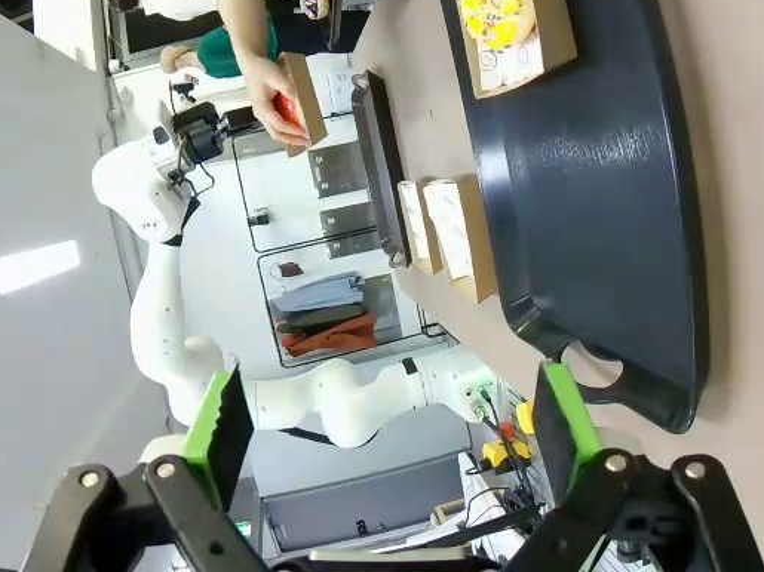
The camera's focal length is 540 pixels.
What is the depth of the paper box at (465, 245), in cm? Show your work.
True span ≈ 14.9 cm
Opposite edges: (448, 180), (481, 302)
Apparent span = √((481 - 448)² + (302 - 180)²) = 126 px
Depth = focal length · true span / apparent span = 540 · 14.9 / 126 = 63.9 cm
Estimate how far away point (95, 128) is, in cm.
365.7
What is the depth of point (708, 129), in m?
0.24
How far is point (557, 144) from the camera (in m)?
0.40
